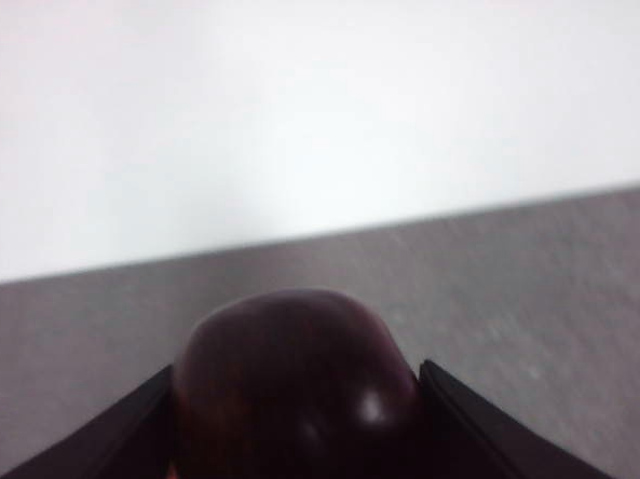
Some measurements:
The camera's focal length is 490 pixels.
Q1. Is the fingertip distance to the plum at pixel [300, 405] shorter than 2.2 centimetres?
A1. no

